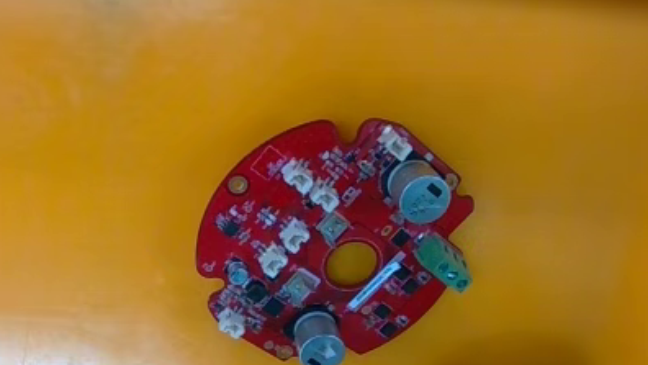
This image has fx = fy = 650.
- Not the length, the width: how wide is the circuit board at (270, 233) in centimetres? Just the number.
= 8.3
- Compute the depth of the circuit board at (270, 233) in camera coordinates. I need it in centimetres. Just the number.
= 21.0
